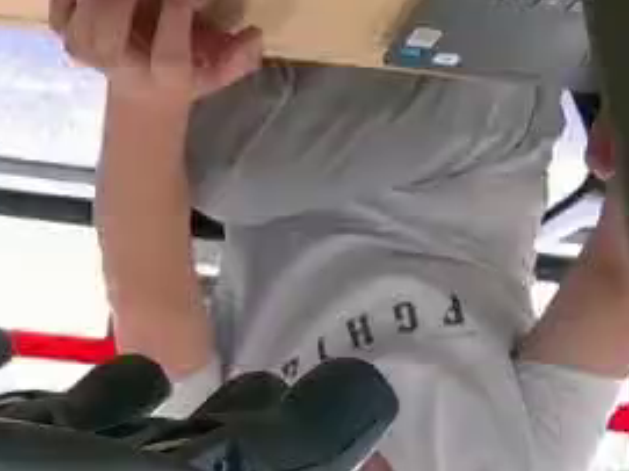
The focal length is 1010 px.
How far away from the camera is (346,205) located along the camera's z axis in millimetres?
924

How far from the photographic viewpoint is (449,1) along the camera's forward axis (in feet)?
1.914

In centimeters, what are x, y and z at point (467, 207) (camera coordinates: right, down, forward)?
(13.0, -2.6, 93.3)

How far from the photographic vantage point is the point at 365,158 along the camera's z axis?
0.915 m

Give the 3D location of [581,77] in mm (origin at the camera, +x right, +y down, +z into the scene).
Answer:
(164, -101, 670)

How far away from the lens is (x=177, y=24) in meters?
0.552

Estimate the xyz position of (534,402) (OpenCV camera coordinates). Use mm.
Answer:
(172, 133, 876)

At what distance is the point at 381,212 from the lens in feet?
3.035

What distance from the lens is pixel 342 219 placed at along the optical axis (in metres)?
0.925

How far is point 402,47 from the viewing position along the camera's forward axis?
649 mm

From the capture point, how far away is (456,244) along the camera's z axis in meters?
0.923

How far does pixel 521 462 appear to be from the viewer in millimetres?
867
